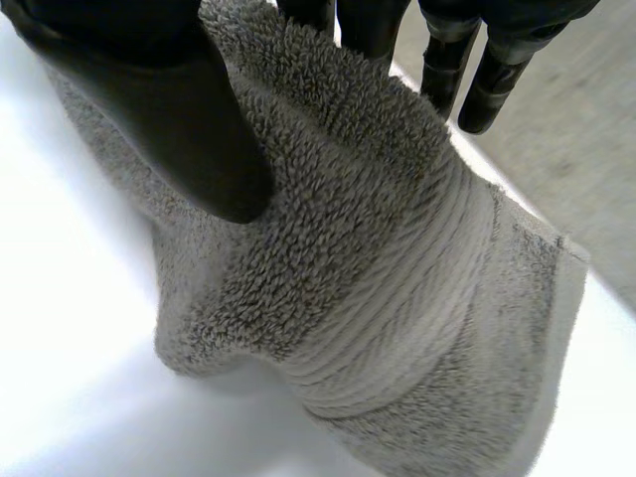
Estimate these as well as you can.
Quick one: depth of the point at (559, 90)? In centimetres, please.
Somewhere near 58.4 centimetres.
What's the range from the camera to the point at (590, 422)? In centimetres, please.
That's 35.7 centimetres.
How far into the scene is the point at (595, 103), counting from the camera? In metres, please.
Its depth is about 0.556 metres.
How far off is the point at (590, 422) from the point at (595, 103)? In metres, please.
approx 0.439 metres
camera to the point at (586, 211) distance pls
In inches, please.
The camera is 23.1 inches from the point at (586, 211).
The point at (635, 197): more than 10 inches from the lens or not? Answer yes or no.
yes
